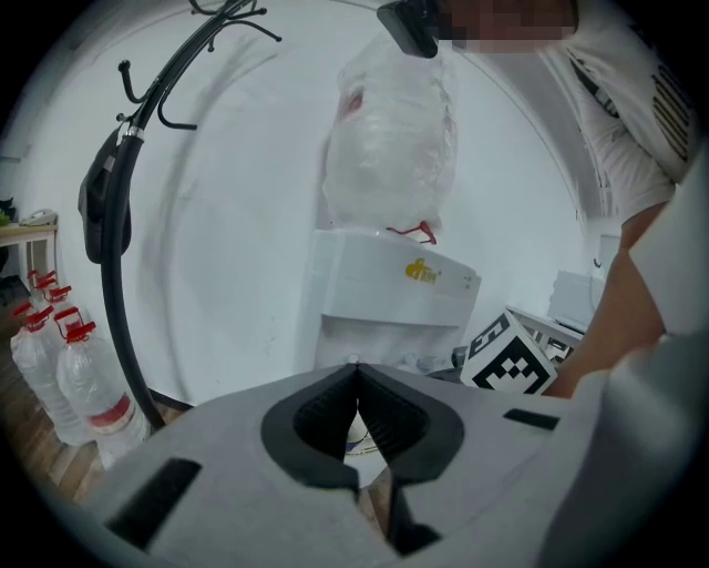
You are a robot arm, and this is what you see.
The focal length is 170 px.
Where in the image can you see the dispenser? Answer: (388, 290)
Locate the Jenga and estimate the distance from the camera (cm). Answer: not visible
